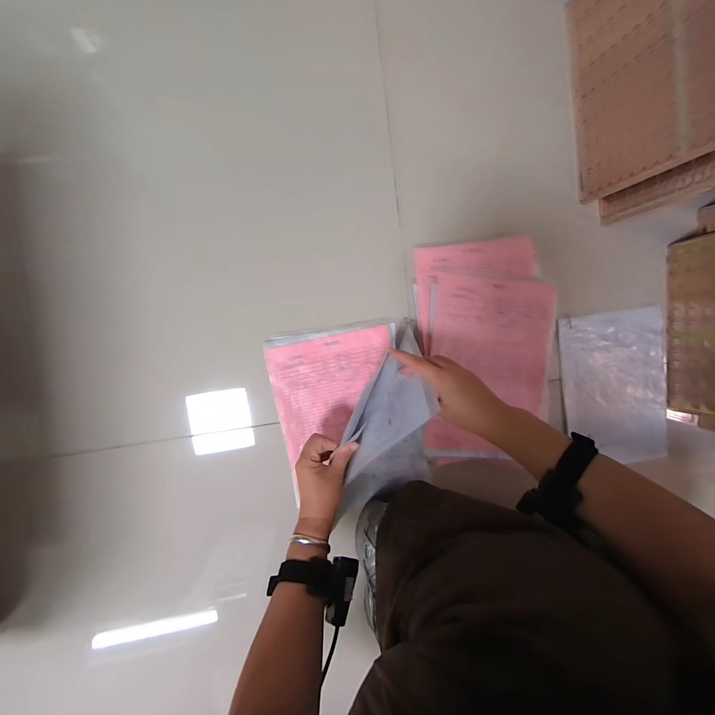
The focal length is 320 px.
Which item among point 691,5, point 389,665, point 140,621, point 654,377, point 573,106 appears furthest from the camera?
point 140,621

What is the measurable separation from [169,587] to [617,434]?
1.00m

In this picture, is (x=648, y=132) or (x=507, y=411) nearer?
(x=507, y=411)

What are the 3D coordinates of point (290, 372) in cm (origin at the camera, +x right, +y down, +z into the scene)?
(-10.9, 2.5, 51.9)

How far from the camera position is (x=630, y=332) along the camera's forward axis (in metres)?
0.59

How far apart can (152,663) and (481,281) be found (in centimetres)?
101.9

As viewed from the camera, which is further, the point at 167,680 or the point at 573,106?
the point at 167,680

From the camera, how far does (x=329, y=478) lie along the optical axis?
0.42 metres

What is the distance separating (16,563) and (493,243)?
3.073ft

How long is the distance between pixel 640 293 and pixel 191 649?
1.24 metres

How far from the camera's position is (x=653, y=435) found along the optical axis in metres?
0.62

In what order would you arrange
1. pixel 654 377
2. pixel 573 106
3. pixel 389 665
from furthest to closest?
1. pixel 654 377
2. pixel 573 106
3. pixel 389 665

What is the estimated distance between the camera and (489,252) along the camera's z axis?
0.53 meters

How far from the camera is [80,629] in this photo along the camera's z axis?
1.963ft

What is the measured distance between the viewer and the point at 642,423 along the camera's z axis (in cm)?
61.5

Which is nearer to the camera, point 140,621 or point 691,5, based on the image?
point 691,5

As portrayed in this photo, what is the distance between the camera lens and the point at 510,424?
1.160ft

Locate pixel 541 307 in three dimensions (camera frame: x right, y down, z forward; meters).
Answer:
(0.308, -0.084, 0.535)

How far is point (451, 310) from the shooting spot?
0.53 meters

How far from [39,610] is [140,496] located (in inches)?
8.06

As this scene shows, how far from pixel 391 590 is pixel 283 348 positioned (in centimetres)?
39.5

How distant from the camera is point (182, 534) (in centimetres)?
74.8

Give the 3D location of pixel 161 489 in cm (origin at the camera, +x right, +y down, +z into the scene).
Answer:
(-43.8, 29.5, 71.5)
